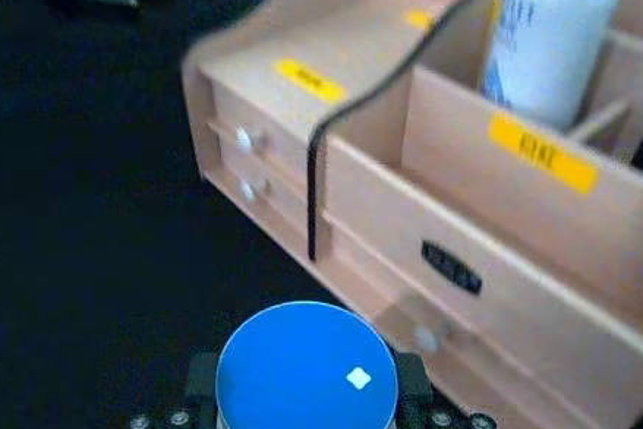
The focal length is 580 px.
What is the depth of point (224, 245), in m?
0.344
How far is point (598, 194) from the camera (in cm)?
22.9
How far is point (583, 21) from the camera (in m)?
0.227
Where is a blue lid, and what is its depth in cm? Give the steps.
Position in the image: (306, 372)
Edge pixels: (216, 386), (397, 386)
Apparent size = 397 - 216 = 181 px
Real size ≈ 4.7 cm
Depth = focal length × real size / apparent size = 580 × 4.7 / 181 = 15.1 cm
